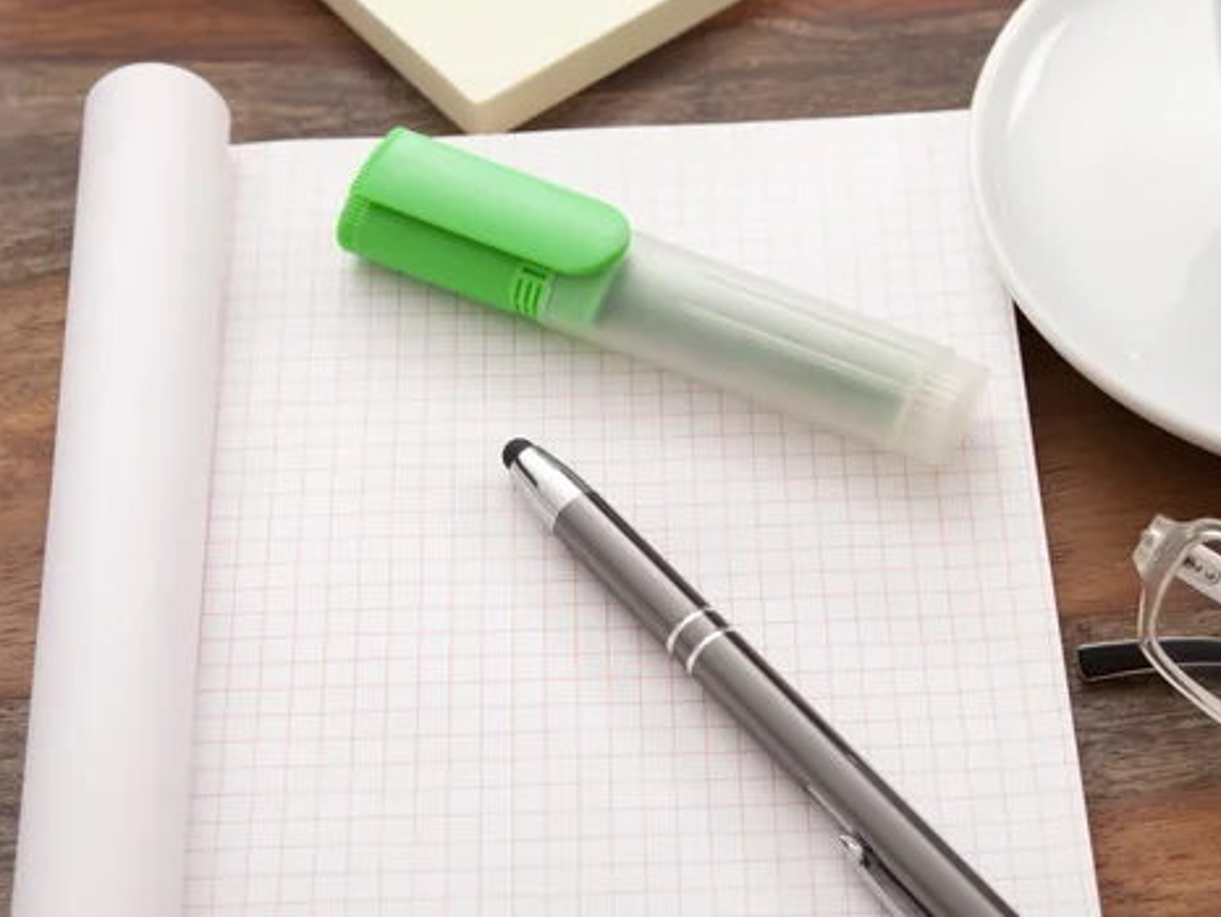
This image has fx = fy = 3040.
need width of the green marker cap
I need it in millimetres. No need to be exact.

23 millimetres

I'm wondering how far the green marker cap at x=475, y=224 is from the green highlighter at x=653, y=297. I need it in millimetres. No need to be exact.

32 millimetres

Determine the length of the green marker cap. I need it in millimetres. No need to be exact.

46 millimetres

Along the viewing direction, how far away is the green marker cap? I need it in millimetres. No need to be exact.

500 millimetres

